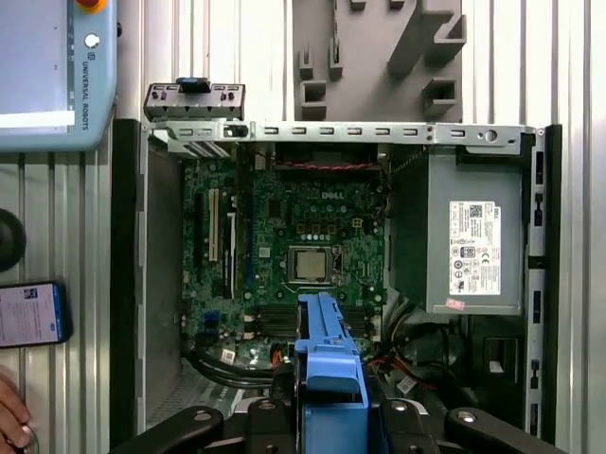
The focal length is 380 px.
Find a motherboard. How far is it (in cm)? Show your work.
Position in the image: (293, 247)
Edges: (183, 255), (383, 257)
Span in the image = √((383 − 183)² + (257 − 255)²) = 200 px
True span ≈ 24.1 cm
Depth = focal length × true span / span in the image = 380 × 24.1 / 200 = 45.8 cm
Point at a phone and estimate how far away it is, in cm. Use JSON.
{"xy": [29, 313], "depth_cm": 46.1}
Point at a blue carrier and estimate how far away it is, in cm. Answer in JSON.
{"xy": [329, 365], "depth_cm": 12.2}
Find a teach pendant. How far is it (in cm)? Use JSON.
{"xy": [48, 65], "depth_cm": 43.8}
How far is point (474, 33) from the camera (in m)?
0.465
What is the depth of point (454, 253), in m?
0.308
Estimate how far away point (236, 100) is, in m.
0.335
